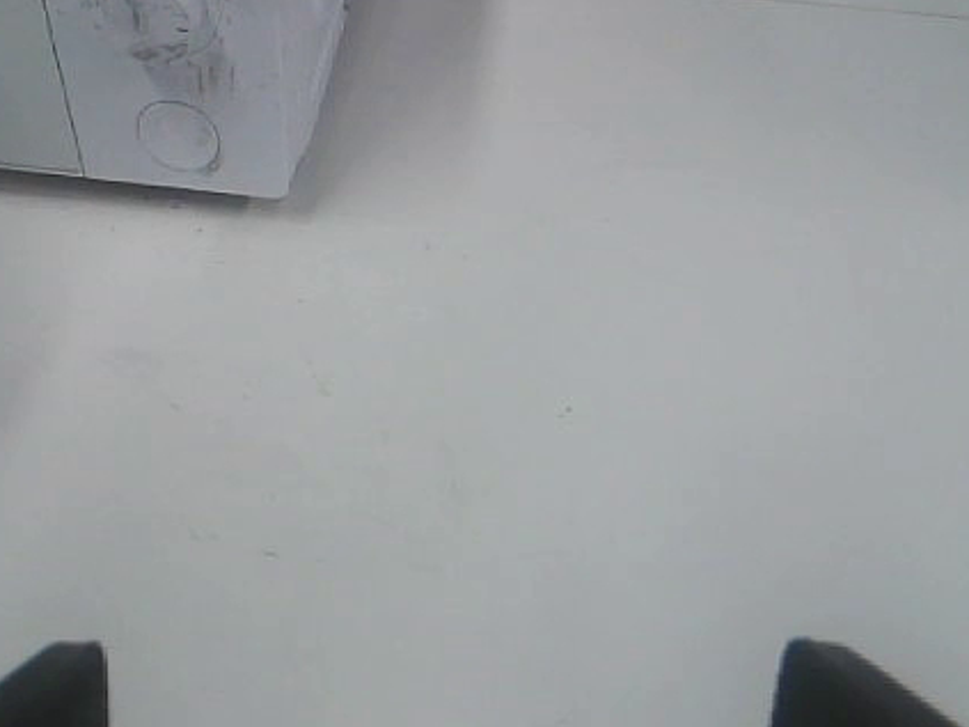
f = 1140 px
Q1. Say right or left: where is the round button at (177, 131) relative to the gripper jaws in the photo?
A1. left

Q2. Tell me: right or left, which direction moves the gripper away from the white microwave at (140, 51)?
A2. right

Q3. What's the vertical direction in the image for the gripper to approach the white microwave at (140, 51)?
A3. up

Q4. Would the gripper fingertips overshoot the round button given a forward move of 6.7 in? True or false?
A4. False

